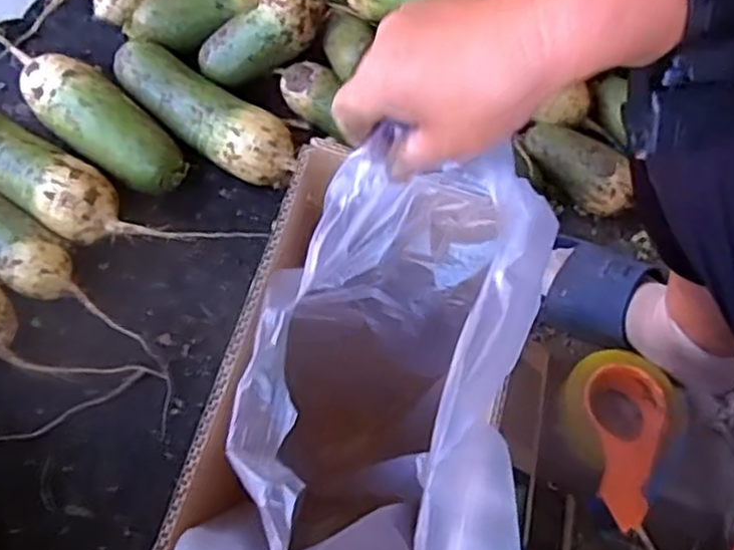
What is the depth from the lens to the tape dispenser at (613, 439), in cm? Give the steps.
Opposite edges: (623, 350), (623, 533)
Physical span across the view ~ 18.6 cm
Span in the image = 533 - 350 = 183 px
Focal length ~ 720 px
Distance = focal length * physical span / span in the image = 720 * 18.6 / 183 = 73.2 cm
